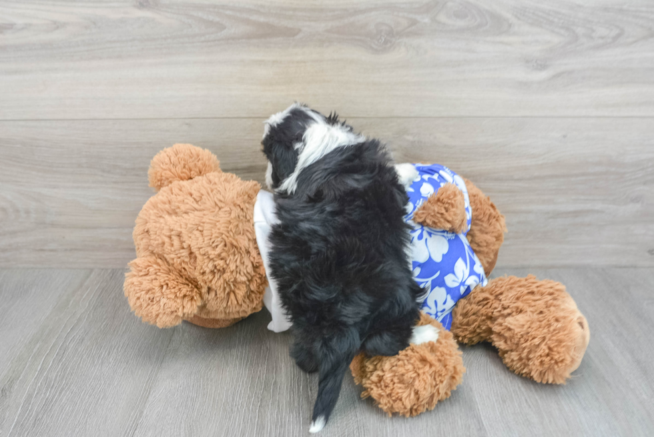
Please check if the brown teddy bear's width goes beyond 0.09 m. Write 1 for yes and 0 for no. 1
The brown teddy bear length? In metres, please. 0.413
